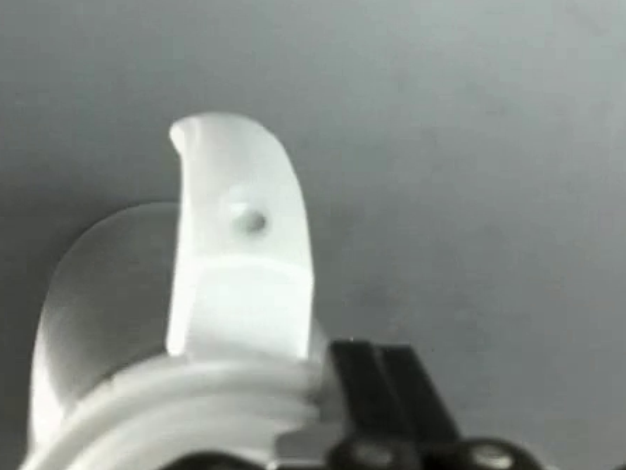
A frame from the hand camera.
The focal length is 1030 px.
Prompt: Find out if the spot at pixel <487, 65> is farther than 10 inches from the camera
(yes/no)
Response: Yes

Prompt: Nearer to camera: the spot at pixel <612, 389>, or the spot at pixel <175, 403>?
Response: spot at pixel <175, 403>

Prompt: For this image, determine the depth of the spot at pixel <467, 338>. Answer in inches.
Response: 17.4

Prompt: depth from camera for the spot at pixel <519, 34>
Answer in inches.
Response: 16.7

